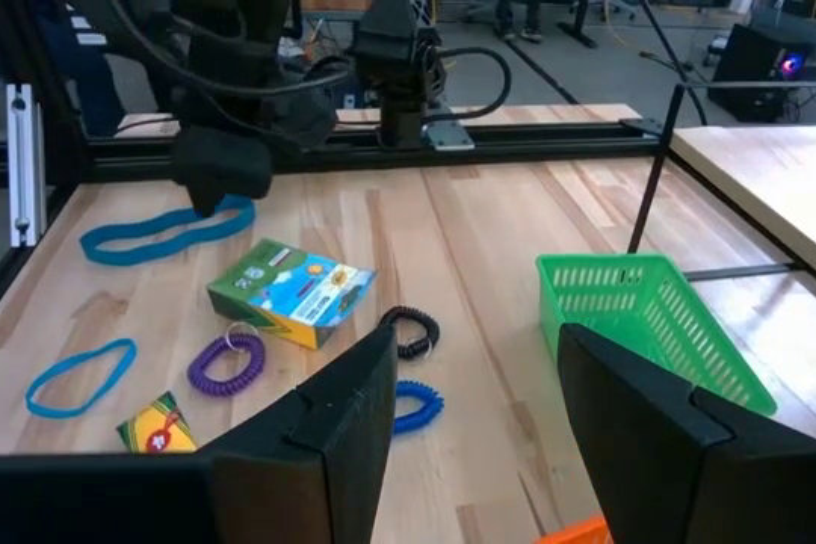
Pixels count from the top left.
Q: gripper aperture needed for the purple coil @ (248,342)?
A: 52 millimeters
